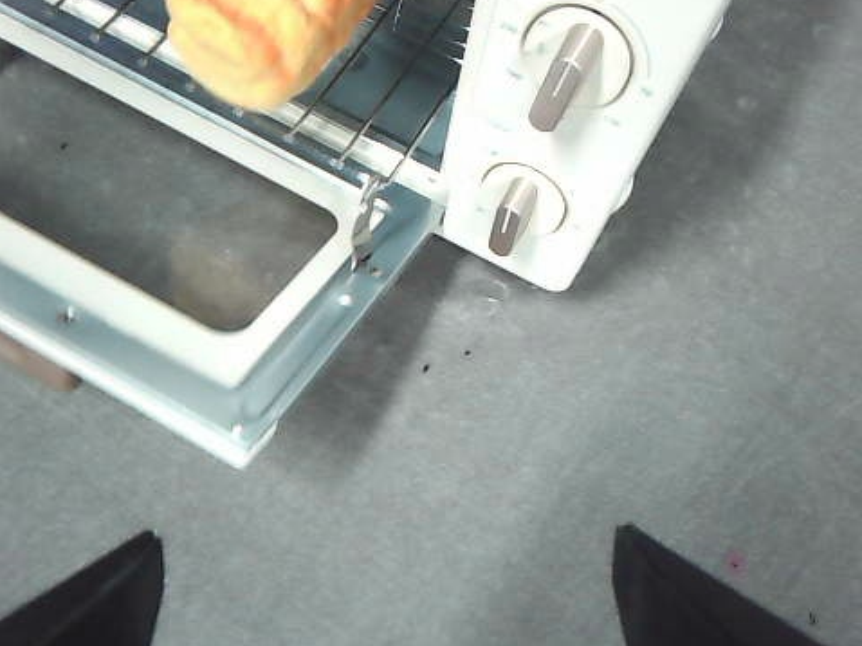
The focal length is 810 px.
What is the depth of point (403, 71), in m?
0.429
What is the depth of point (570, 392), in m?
0.382
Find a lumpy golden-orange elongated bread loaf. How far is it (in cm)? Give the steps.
Pixel: (275, 0)
Opposite edges: (170, 19), (359, 19)
Apparent size = 359 - 170 = 189 px
Real size ≈ 7.5 cm
Distance = focal length × real size / apparent size = 810 × 7.5 / 189 = 32.1 cm
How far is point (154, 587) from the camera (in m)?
0.118
